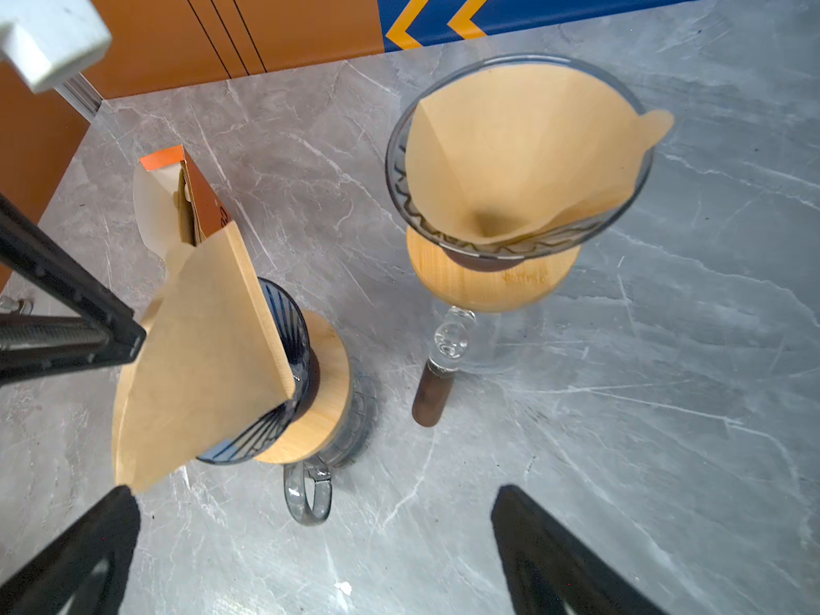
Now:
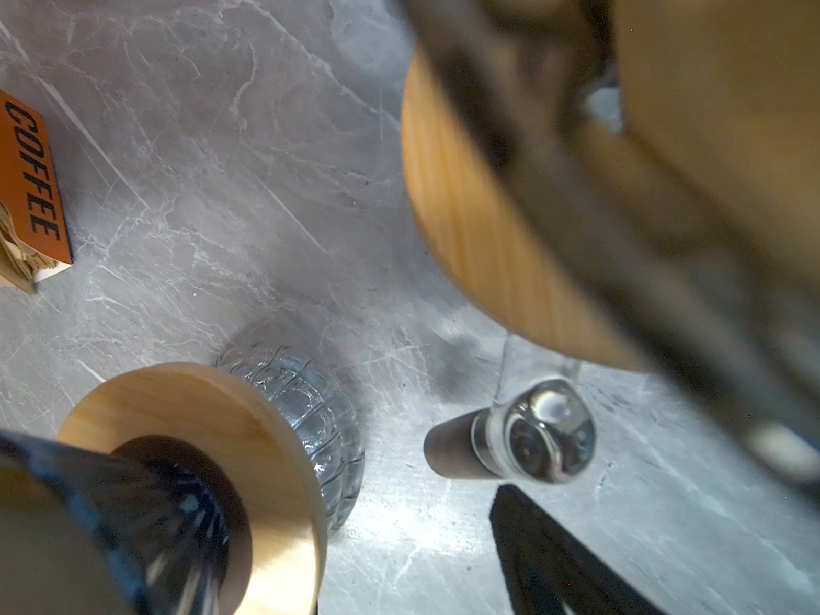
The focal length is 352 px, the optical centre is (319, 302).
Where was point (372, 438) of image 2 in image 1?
[384, 419]
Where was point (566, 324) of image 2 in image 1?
[452, 287]
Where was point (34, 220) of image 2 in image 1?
hidden
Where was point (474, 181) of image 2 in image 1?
[427, 242]
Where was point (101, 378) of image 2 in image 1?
hidden
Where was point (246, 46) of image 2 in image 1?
[349, 200]
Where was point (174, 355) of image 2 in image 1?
hidden
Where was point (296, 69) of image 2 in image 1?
[373, 213]
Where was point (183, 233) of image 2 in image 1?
[293, 284]
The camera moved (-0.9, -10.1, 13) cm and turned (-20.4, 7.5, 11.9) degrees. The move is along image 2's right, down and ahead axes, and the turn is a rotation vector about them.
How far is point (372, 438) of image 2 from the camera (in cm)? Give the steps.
Match in image 1: (384, 419)
Lens distortion: small, but non-square pixels can throw off triangulation
Estimated depth ≈ 20.3 cm
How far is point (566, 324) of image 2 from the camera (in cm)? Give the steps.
Match in image 1: (452, 287)
Lens distortion: small
Without the rotation = (452, 287) rotated by (20.4, -7.5, -11.9) degrees = (392, 133)
Parallax in y = 133 - 324 = -191 px
Pixels from centre = 133 - 302 = -169 px
Depth = (focal length × move down - pixels from centre × move ahead) / parallax = (352 × (-10.1) - (-169) × 13) / (-191) = (-3555.2 - (-2197)) / (-191) = -1358.2 / (-191) = 7.1 cm
